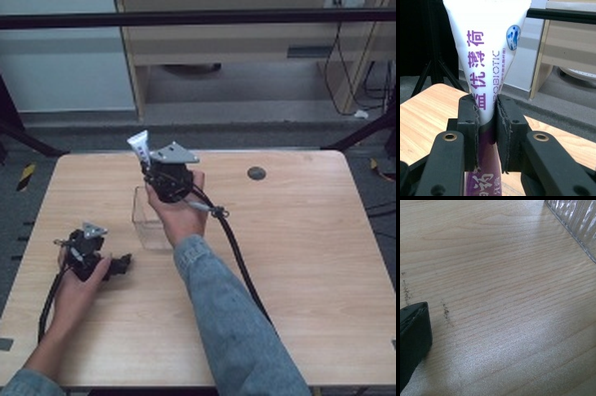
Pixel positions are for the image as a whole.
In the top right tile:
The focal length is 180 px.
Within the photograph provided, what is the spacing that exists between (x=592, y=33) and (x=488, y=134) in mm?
1237

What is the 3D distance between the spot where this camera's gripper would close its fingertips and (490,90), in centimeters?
2.6

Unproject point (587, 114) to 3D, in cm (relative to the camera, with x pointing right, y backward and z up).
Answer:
(63.9, -141.0, -11.6)

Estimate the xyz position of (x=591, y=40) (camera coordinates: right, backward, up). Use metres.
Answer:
(0.544, -1.149, 0.341)

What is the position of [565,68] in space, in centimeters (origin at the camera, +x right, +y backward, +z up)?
(62.2, -179.6, 27.4)

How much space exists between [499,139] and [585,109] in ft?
4.938

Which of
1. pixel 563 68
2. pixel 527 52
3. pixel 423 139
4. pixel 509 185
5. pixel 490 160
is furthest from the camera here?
pixel 563 68

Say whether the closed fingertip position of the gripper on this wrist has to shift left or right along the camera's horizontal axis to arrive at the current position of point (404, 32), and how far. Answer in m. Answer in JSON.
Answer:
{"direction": "left", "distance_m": 0.775}

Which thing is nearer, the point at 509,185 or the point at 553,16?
the point at 509,185

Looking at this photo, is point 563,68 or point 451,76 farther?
point 563,68

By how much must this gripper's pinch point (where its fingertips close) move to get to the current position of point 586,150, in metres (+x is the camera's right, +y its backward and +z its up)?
(0.164, -0.231, -0.087)

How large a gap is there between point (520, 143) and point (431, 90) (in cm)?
43.0

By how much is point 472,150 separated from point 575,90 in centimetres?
172.5

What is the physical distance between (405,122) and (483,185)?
0.316 metres

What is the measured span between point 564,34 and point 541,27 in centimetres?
15.2

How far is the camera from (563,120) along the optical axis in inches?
52.84

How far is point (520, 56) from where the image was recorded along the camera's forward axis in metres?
1.366

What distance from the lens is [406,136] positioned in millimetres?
325

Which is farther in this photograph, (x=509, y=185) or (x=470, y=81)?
(x=509, y=185)

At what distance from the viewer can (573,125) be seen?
1309 mm

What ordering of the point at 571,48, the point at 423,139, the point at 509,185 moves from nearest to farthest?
the point at 509,185
the point at 423,139
the point at 571,48

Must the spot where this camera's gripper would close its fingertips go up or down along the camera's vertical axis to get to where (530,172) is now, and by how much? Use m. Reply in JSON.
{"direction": "down", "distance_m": 0.023}

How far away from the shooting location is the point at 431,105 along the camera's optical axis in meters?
0.410

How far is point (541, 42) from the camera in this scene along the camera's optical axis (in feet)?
4.112

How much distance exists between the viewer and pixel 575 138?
0.365 m

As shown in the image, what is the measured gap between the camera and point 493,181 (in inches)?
4.18

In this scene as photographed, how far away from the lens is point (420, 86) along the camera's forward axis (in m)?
1.330
